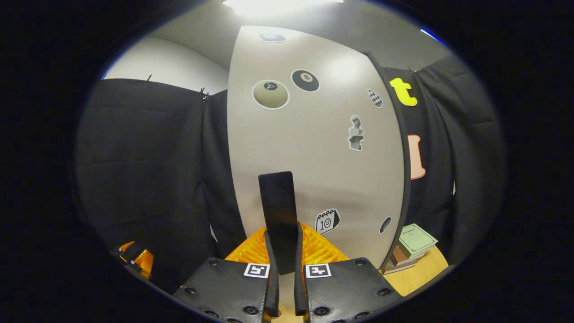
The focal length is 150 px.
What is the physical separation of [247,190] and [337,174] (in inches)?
4.27

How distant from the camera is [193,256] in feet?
1.635

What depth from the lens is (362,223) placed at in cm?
18.9

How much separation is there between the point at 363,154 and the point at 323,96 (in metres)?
0.109

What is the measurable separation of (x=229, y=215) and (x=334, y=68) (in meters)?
0.976

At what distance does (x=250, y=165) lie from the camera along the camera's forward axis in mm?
135

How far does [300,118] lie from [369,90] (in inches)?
7.07

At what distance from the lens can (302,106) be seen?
0.509 ft

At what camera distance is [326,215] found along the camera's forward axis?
164mm

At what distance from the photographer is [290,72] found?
0.152 meters

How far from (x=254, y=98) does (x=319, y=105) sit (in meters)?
0.079

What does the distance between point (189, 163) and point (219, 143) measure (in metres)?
0.246

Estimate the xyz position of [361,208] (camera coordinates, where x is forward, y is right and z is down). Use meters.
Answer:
(0.187, 0.112, 0.076)

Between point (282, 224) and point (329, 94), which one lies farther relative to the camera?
point (329, 94)

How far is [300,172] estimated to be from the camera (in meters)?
0.152

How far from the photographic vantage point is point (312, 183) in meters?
0.157

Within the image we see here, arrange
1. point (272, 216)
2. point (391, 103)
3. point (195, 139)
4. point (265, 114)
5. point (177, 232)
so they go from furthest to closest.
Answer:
1. point (195, 139)
2. point (177, 232)
3. point (391, 103)
4. point (265, 114)
5. point (272, 216)

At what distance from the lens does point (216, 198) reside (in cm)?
83.8

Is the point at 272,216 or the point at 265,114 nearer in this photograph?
the point at 272,216

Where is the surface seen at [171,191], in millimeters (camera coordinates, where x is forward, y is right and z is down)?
(553, -611, 159)

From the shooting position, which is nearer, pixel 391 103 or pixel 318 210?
pixel 318 210

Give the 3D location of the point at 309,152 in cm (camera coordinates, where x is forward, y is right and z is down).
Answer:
(15.6, 2.4, -1.5)

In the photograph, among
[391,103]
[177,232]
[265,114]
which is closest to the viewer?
[265,114]
